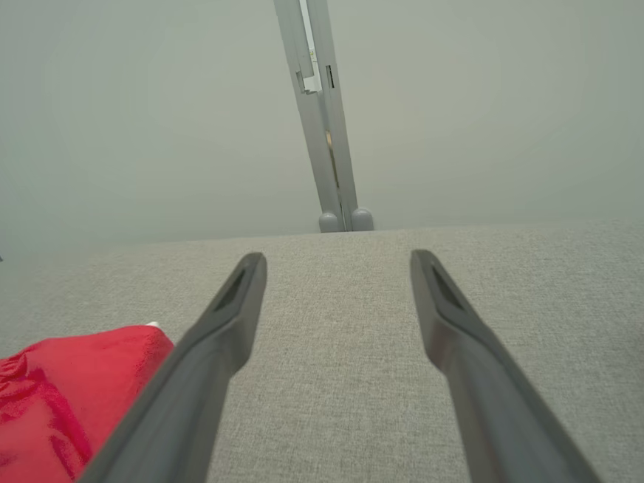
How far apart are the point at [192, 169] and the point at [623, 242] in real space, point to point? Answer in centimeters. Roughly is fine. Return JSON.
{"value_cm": 69}
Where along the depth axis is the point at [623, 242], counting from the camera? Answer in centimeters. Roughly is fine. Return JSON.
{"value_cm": 31}
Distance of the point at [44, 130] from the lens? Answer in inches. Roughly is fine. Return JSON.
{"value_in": 30}
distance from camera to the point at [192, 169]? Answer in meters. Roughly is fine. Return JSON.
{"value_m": 0.73}
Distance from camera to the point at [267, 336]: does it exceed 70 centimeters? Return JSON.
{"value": false}
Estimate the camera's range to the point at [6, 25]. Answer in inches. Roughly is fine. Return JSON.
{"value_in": 25}
